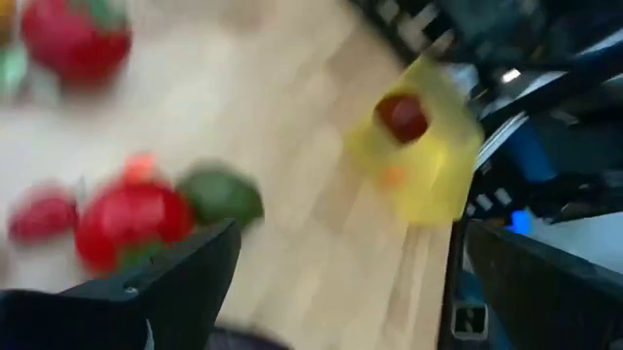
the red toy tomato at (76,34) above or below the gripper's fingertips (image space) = above
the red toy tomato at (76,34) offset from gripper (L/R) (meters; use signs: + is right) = -0.17
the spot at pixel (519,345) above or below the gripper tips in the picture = below
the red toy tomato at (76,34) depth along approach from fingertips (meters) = 0.13
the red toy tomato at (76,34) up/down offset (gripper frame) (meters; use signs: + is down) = -0.07
